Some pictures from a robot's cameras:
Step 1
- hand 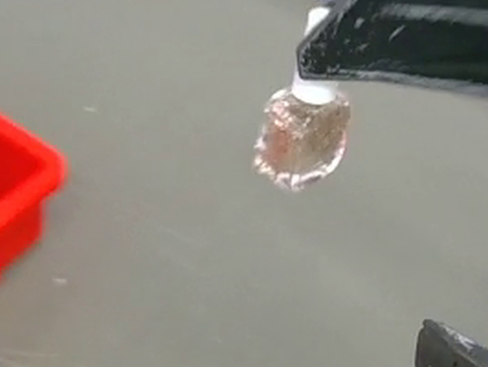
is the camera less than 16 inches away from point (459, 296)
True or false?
false
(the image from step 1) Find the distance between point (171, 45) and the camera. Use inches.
28.5 inches
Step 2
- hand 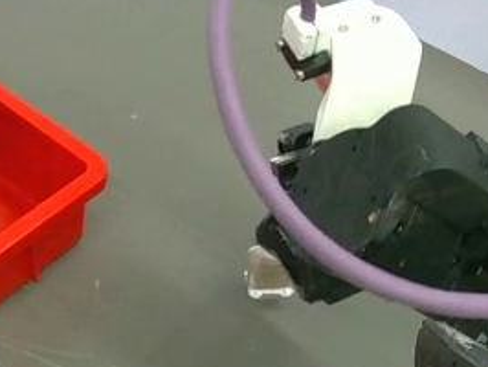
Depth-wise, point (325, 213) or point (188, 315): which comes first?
point (325, 213)
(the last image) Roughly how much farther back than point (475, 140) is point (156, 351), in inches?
7.4 inches
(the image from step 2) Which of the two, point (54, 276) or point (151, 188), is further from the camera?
point (151, 188)
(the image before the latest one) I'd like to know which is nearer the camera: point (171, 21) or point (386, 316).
point (386, 316)
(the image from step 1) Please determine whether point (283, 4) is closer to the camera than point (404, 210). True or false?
false
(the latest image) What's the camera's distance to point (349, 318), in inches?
20.9 inches
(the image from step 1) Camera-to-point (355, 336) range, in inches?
20.5 inches
